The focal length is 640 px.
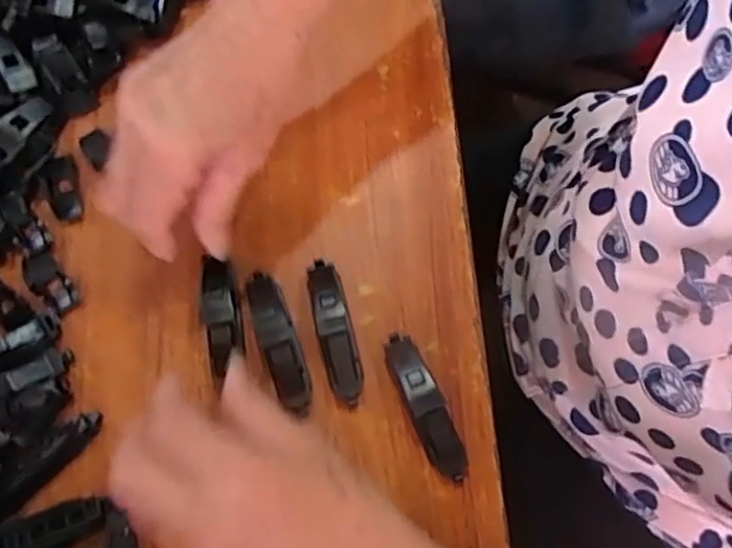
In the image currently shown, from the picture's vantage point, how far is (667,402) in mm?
305

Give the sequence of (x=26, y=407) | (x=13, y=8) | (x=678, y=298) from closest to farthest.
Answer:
(x=678, y=298) < (x=26, y=407) < (x=13, y=8)

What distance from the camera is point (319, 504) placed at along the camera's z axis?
0.920ft

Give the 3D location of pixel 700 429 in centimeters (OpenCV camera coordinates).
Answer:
(16.0, 7.4, 29.9)

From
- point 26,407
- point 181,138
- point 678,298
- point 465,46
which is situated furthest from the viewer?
point 465,46

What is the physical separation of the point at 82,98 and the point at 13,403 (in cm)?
18.6

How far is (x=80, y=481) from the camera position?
0.339 metres

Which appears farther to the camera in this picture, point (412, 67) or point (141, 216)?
point (412, 67)

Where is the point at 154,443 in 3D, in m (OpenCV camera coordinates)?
(-0.092, 0.074, 0.284)

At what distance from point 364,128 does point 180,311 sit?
0.156 m

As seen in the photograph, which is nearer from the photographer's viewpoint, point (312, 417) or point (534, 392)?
point (312, 417)

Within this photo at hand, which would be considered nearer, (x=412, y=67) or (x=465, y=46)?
(x=412, y=67)

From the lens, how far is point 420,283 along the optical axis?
0.369m

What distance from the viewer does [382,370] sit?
13.93 inches

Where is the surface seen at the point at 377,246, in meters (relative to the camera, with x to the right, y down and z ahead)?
(0.007, -0.016, 0.376)

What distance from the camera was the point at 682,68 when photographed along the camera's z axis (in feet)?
0.869

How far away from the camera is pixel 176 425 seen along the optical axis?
28.5 cm

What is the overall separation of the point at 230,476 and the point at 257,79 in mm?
179

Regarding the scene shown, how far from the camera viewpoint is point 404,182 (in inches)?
15.19

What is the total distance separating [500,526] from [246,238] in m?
0.208

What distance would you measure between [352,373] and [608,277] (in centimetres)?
14.4

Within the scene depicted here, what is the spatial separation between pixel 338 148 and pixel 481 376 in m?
0.162

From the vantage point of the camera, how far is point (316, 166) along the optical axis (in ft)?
1.272
